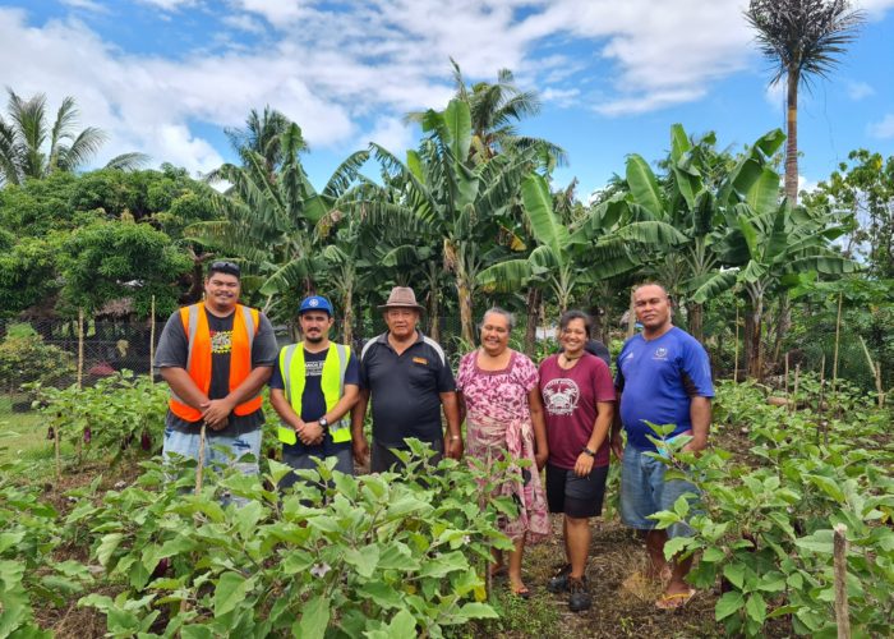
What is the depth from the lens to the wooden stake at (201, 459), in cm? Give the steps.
Opposite edges: (203, 424), (198, 493)
Physical size across the view ≈ 25.1 cm
Size in pixels = √((203 − 198)² + (493 − 424)²) = 69 px
Focal length ≈ 590 px
Depth = focal length × physical size / size in pixels = 590 × 25.1 / 69 = 214.6 cm
